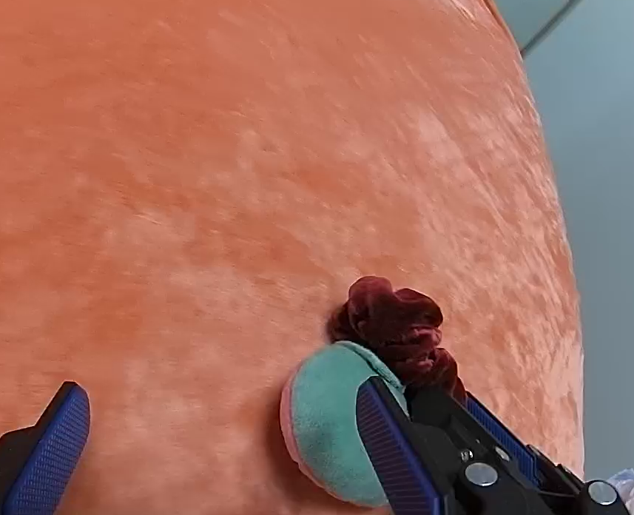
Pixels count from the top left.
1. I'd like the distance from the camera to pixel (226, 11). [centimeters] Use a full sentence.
The range from the camera to pixel (226, 11) is 26.0 cm.
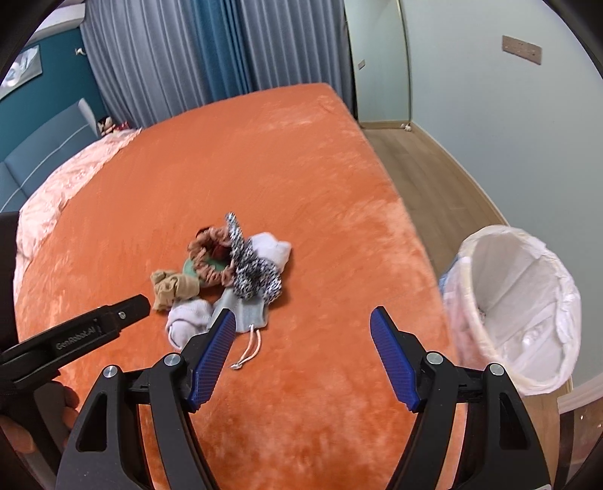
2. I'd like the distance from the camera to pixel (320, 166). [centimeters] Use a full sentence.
The range from the camera to pixel (320, 166) is 46.3 cm.
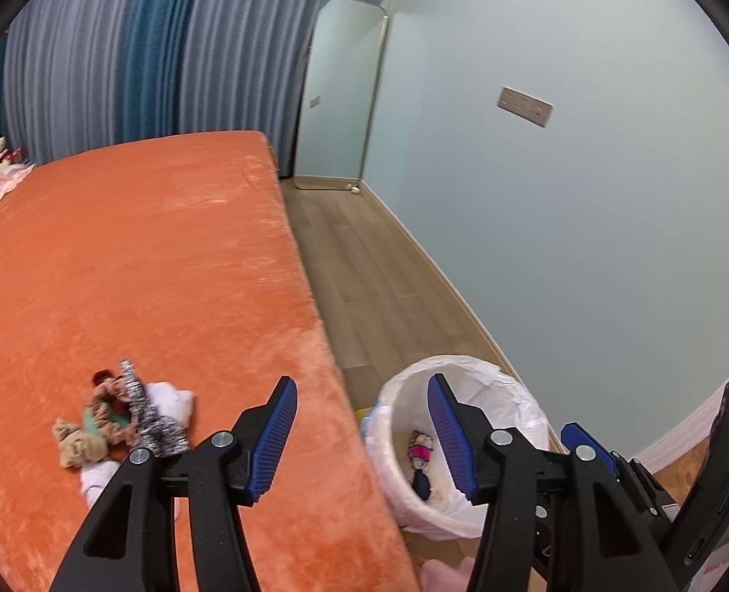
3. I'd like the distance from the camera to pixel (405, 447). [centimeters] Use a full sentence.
The range from the camera to pixel (405, 447) is 50.3 cm.
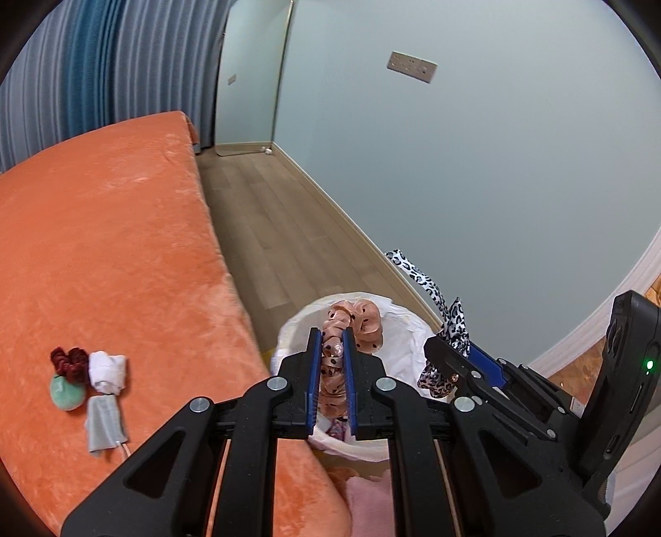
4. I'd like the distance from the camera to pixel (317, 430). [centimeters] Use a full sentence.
The range from the camera to pixel (317, 430) is 24.5 cm.
